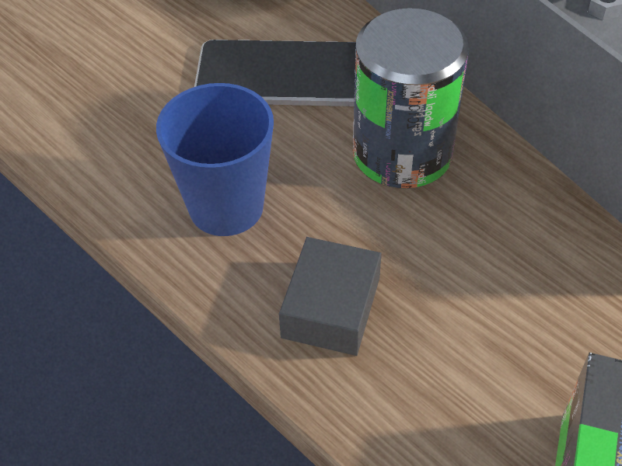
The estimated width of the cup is 3 inches.
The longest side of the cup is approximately 4 inches.
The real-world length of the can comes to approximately 5 inches.
